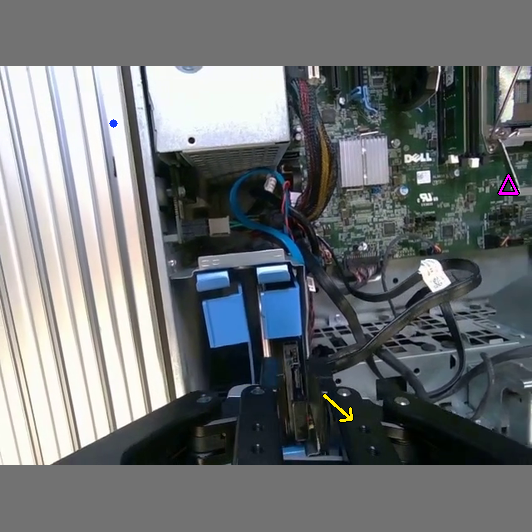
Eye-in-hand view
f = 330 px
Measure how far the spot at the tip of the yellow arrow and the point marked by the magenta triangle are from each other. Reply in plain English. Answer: The spot at the tip of the yellow arrow and the point marked by the magenta triangle sit about 32.6 cm from each other.
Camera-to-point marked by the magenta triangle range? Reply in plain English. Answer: The camera is separated from the point marked by the magenta triangle by 31.1 cm.
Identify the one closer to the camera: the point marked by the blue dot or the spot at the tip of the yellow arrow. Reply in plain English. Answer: Between the point marked by the blue dot and the spot at the tip of the yellow arrow, the one more in the foreground is the spot at the tip of the yellow arrow.
